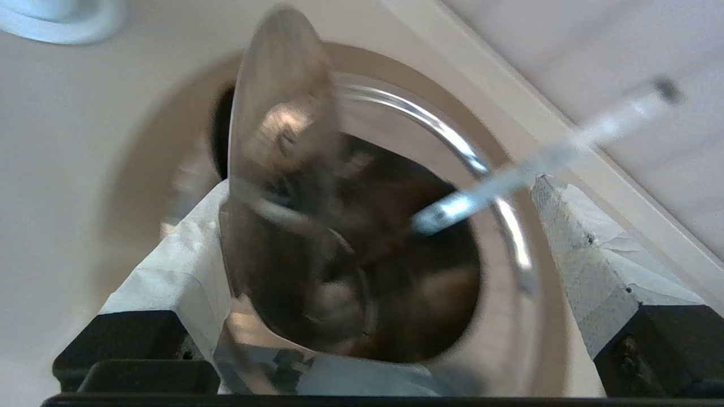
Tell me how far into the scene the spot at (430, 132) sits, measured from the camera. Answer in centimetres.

27.8 cm.

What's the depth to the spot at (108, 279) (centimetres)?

15.0 cm.

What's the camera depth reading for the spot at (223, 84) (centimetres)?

21.3 cm.

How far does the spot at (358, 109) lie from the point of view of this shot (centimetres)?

25.1 cm.

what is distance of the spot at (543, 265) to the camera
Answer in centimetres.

28.9 cm.

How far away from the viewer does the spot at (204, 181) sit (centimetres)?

18.2 cm.

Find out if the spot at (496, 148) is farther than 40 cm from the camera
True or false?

False.

